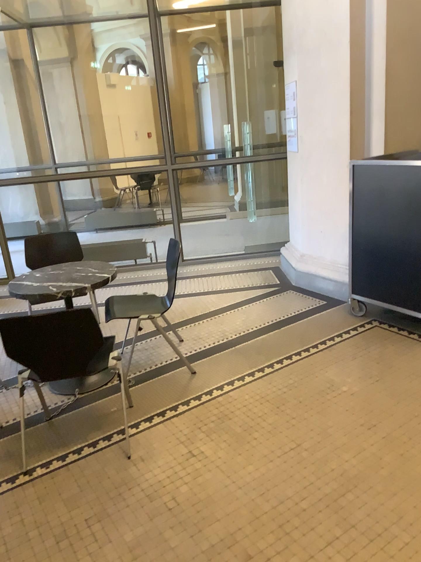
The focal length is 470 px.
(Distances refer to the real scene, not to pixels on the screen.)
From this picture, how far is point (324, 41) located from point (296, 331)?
88.7 inches

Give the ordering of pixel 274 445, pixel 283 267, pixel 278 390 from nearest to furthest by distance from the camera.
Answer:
pixel 274 445 → pixel 278 390 → pixel 283 267

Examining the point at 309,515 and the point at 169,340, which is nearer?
the point at 309,515

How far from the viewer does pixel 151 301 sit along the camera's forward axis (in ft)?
11.8

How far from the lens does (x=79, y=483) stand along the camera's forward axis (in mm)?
2156

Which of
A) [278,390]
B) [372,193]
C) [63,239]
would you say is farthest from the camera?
[63,239]

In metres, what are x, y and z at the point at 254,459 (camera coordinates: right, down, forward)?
(0.21, 0.87, 2.21)

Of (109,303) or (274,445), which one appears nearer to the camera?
(274,445)

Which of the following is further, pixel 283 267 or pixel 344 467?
pixel 283 267

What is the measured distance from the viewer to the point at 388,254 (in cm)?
325

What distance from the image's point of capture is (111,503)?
2023 mm

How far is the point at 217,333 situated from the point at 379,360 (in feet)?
3.91

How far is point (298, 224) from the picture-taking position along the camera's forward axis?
4406mm

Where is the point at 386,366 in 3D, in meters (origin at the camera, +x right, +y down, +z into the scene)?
(1.10, 0.57, 2.90)

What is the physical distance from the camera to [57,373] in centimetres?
219

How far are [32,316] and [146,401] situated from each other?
988 millimetres

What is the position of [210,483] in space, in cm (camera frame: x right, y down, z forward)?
(0, 93, 208)

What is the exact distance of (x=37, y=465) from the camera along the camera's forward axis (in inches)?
90.4

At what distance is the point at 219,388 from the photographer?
9.33ft

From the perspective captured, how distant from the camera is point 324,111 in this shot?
3818mm

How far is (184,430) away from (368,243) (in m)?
1.87

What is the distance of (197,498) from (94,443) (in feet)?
2.29

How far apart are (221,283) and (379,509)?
2.98 metres
